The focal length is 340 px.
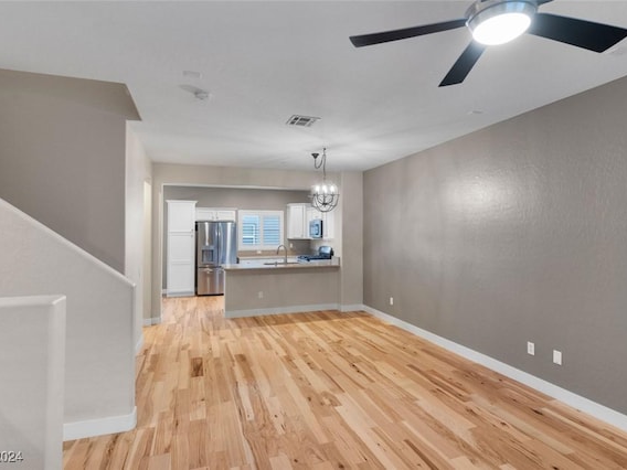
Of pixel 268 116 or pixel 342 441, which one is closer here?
pixel 342 441

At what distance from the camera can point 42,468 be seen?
3.86 feet

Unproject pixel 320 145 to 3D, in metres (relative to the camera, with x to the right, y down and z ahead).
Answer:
(0.10, -1.20, 4.57)

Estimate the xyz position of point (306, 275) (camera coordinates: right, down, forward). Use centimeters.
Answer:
(-13, 75, 641)

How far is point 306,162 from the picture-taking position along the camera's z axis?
570 centimetres

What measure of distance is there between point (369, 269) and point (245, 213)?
3.91 meters

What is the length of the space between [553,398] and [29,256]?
4.34 m

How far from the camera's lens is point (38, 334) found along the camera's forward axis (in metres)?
1.20

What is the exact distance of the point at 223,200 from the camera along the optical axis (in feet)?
27.9

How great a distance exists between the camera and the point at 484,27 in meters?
1.47

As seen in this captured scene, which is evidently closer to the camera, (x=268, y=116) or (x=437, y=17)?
(x=437, y=17)

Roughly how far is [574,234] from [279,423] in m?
2.90

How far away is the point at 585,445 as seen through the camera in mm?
2377

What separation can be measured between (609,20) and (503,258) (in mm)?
2250

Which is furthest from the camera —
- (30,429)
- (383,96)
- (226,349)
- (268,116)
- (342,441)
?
(226,349)

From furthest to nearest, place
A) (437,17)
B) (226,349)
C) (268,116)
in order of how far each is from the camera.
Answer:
(226,349), (268,116), (437,17)

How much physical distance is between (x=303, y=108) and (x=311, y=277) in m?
3.75

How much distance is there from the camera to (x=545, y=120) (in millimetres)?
3168

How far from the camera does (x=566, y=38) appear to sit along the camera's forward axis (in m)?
1.58

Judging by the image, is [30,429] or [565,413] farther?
[565,413]

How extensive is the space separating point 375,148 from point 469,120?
136cm

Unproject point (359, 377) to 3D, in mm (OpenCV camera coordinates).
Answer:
(462, 1441, 3457)

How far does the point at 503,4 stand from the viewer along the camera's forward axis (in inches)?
54.5
